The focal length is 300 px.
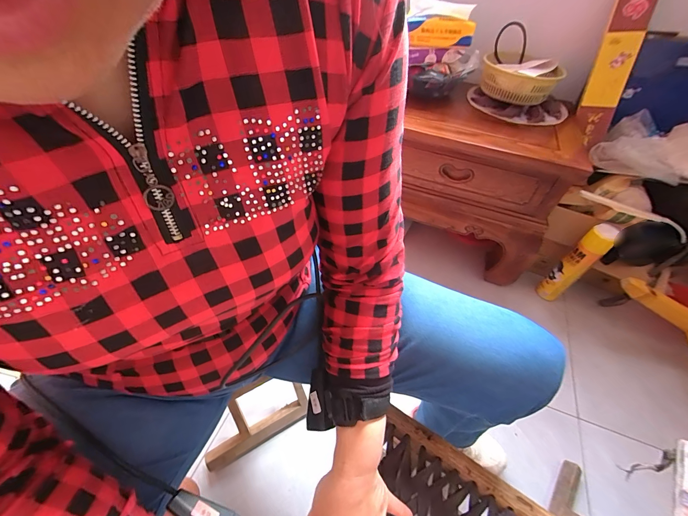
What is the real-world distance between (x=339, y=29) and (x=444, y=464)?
19.41 inches

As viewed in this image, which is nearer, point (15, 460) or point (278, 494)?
point (15, 460)

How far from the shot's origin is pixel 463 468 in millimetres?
399

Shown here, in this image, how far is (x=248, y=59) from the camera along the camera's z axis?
0.507 feet

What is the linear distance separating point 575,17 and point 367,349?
1.214m

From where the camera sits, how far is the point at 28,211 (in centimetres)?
13.5

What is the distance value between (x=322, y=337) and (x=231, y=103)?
277mm

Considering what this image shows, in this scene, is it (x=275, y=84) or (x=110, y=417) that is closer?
(x=275, y=84)

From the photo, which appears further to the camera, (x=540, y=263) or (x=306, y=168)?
(x=540, y=263)

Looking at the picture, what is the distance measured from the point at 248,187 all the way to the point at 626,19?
1292mm

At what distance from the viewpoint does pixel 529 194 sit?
0.772 metres

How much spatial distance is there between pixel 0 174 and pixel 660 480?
3.396 ft

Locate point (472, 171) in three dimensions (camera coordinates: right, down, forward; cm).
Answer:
(33.9, -22.8, 79.0)

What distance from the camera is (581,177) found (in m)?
0.690

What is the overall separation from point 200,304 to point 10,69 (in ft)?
0.502

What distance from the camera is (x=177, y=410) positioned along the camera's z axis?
1.158 feet

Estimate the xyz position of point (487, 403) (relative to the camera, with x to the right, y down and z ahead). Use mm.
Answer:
(162, 165, 336)

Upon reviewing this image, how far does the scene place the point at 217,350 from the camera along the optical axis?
12.08 inches

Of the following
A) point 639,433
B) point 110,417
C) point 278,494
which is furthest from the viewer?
point 639,433

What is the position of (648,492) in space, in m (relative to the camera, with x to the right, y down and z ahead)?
(0.628, 0.485, 0.615)

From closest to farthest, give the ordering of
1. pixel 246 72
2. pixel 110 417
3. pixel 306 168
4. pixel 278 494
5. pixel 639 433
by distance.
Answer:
pixel 246 72 → pixel 306 168 → pixel 110 417 → pixel 278 494 → pixel 639 433

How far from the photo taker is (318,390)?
14.08 inches

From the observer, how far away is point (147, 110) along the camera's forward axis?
0.139 metres
